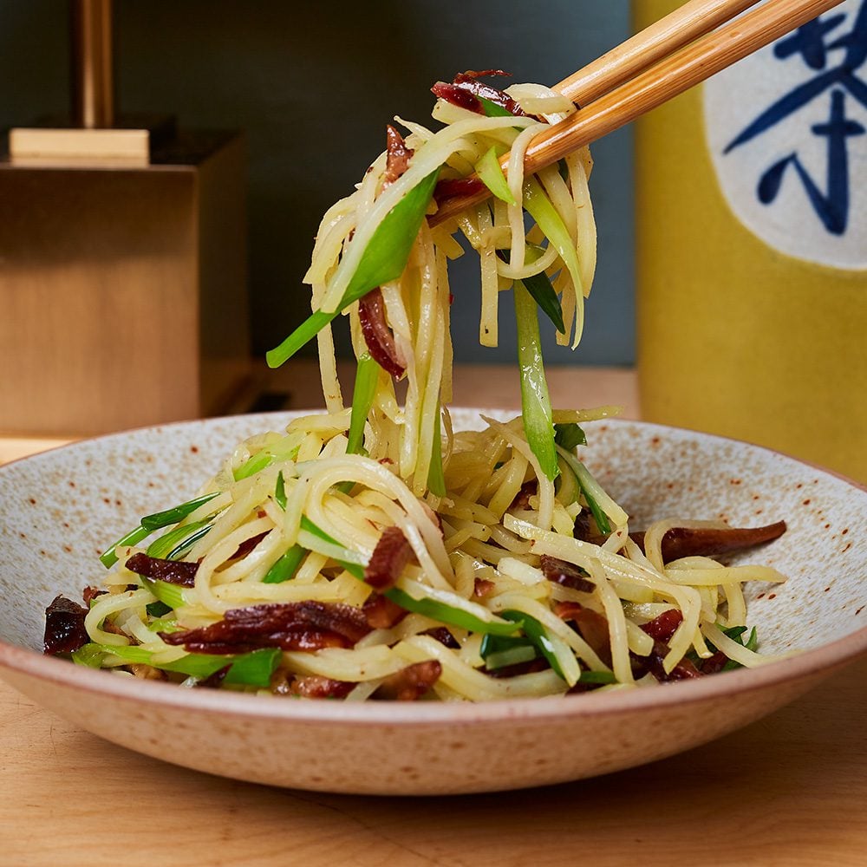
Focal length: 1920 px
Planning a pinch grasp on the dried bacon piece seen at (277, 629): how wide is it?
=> 1.0 cm
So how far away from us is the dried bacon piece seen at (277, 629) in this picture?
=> 42.4 cm
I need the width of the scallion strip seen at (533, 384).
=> 0.6 cm
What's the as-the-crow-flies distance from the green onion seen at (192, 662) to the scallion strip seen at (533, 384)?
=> 10.7 cm
